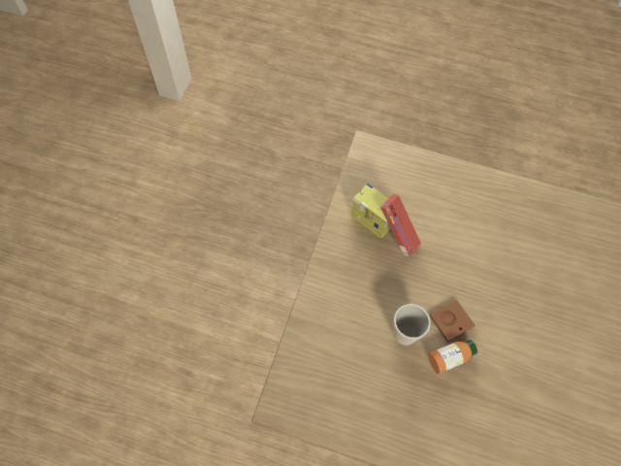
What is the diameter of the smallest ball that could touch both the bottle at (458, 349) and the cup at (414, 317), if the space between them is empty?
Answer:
Approximately 3.4cm
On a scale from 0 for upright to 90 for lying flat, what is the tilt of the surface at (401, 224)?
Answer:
Approximately 36 deg
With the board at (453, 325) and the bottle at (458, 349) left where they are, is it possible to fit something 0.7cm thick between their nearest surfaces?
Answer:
Yes
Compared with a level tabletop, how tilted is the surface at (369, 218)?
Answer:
Approximately 90 deg
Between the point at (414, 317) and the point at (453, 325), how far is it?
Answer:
Approximately 8.6cm
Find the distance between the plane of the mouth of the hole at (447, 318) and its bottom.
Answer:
Approximately 0.6cm
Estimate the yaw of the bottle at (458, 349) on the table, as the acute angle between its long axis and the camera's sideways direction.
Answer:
Approximately 23 deg
